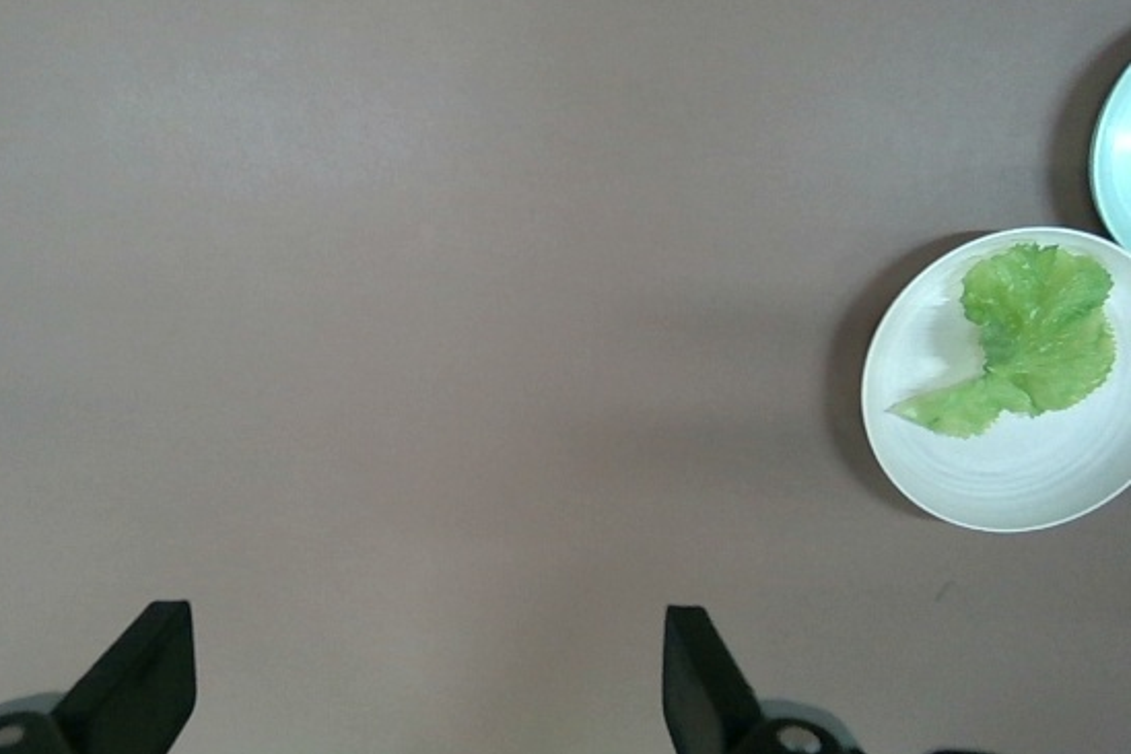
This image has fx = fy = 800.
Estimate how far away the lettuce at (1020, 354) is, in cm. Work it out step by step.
Physical size: about 14.1 cm
Endpoints: (977, 432), (1075, 256)
Size in the image = sqrt((1075 - 977)^2 + (432 - 256)^2) = 201 px
Distance = focal length * physical size / size in the image = 800 * 14.1 / 201 = 56.1 cm
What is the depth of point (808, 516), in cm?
62.9
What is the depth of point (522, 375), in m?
0.62
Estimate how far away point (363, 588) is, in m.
0.66
